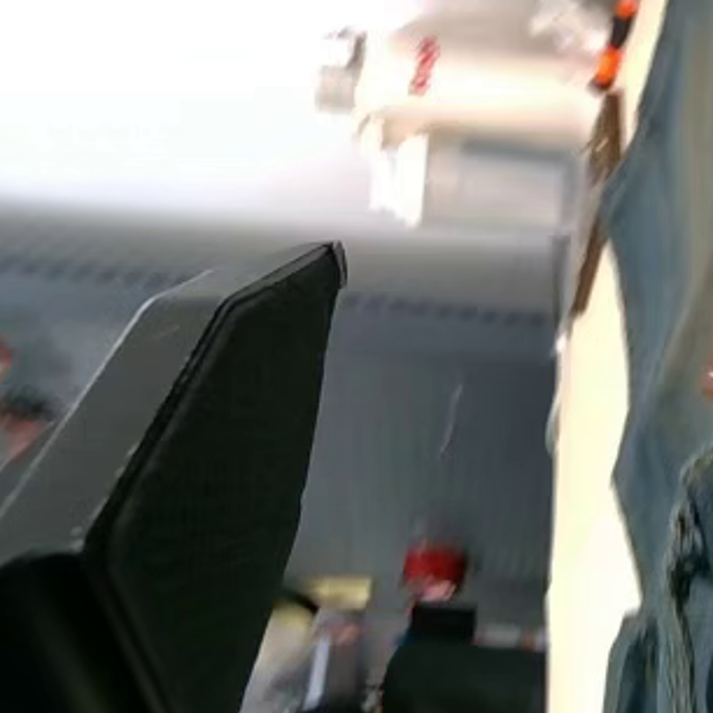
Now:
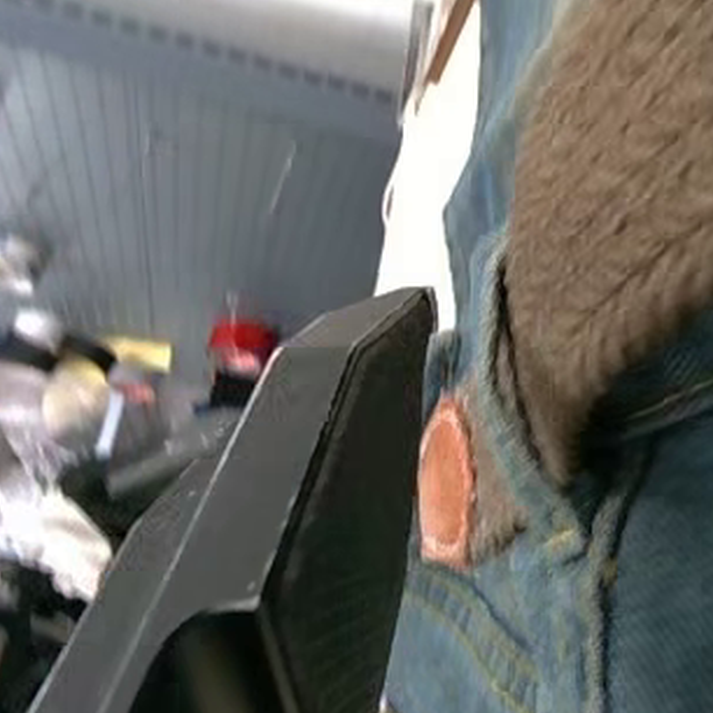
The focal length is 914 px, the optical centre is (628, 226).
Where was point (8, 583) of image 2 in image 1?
out of view
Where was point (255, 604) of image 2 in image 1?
on the gripper
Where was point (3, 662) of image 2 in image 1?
out of view
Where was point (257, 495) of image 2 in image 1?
on the gripper
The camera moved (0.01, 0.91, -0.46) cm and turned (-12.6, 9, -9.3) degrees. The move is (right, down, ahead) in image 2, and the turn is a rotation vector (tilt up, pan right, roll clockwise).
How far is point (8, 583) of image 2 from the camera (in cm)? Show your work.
Match in image 1: out of view, so can't triangulate
Estimated depth ~ 22.1 cm
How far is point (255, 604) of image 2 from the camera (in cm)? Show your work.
Match in image 1: it moves with the camera, so can't triangulate
Estimated depth ~ 5.7 cm
